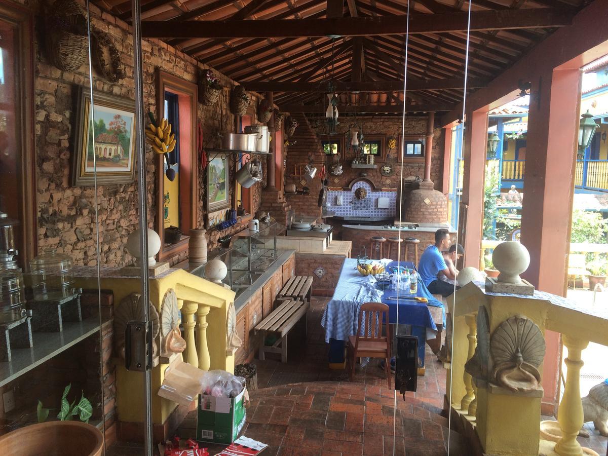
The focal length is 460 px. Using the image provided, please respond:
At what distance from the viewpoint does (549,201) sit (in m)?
4.08

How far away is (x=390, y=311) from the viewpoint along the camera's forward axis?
4.86 m

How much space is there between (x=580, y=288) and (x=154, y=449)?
3.69 metres

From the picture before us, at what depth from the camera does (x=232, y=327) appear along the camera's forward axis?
3.23 meters

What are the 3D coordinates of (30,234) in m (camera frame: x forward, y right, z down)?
(2.59, -1.54, 0.04)

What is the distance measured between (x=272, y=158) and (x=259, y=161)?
2107 mm

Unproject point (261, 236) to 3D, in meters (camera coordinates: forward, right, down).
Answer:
(6.03, -0.55, 0.12)

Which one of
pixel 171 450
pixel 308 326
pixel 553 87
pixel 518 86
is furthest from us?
pixel 308 326

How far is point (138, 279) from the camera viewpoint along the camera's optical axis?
2.32 meters

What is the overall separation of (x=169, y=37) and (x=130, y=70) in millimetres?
534

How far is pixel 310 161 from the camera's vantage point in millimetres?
10984

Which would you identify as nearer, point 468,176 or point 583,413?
point 583,413

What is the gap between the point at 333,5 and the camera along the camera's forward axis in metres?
4.00

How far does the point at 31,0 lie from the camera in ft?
8.61

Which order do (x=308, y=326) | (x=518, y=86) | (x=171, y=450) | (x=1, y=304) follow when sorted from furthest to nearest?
(x=308, y=326) > (x=518, y=86) > (x=171, y=450) > (x=1, y=304)

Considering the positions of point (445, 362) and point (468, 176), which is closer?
point (445, 362)

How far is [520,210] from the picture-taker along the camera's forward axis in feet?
16.7

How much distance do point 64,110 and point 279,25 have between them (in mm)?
1966

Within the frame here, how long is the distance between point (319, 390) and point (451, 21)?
3.07 metres

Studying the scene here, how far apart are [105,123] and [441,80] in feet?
16.8

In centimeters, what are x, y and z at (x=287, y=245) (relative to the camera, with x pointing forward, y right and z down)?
(820, -29, 32)

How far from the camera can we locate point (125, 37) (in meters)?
3.81

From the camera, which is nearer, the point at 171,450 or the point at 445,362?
the point at 171,450
